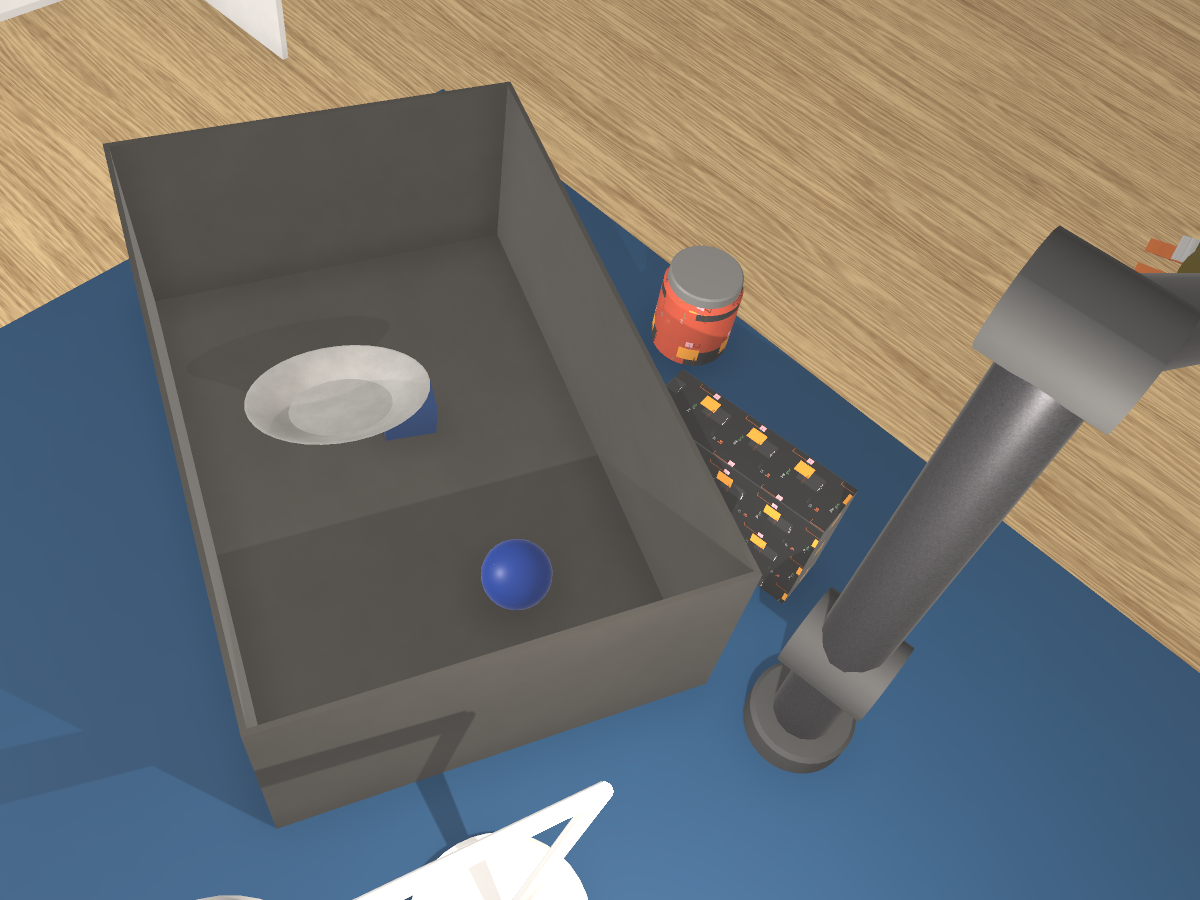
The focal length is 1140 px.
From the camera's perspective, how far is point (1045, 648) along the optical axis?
1.138m

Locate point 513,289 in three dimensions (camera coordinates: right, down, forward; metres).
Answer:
(-0.099, -0.184, 1.310)

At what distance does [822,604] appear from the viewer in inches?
35.89

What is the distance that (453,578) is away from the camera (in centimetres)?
109.7

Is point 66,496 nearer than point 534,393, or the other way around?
point 66,496

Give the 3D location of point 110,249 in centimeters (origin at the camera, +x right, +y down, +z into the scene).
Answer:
(-89.5, -36.7, 208.9)

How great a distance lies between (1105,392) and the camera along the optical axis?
1.821ft

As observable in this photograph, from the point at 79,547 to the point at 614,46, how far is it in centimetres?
190.4

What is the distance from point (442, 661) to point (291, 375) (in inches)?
13.07

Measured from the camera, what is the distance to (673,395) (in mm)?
1075

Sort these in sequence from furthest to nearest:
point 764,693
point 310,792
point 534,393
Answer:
point 534,393 > point 764,693 > point 310,792

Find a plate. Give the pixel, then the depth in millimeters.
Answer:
(337, 394), 1138 millimeters

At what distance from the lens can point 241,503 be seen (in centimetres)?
111.4

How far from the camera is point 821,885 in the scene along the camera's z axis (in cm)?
98.2

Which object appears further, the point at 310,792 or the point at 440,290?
the point at 440,290

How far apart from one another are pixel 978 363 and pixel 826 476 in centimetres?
127.9

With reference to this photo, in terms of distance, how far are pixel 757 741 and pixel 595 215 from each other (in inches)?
26.69

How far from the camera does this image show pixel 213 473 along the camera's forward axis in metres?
1.128
